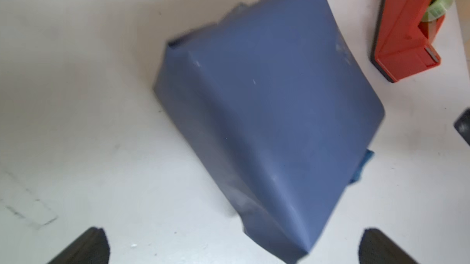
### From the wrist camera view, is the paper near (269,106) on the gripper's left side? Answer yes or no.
no

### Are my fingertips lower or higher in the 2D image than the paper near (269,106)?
The fingertips are lower in the 2D image.

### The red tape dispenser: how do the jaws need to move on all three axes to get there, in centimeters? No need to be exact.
24 cm to the right, 1 cm up and 29 cm forward, relative to the hand.

